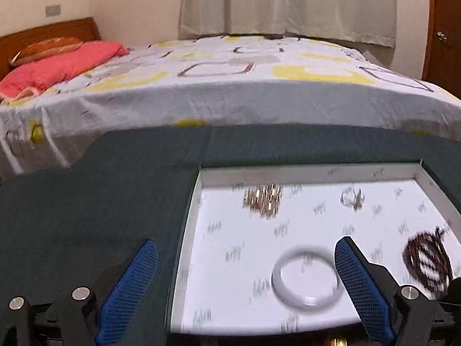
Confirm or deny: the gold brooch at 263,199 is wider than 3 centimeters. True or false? true
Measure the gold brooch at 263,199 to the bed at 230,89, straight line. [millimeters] That's roughly 341 millimeters.
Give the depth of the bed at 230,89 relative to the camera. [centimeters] Its depth is about 55.5 centimeters.
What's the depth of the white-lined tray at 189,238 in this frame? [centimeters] Approximately 24.7 centimeters.
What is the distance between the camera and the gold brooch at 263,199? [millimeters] The depth is 302 millimeters.
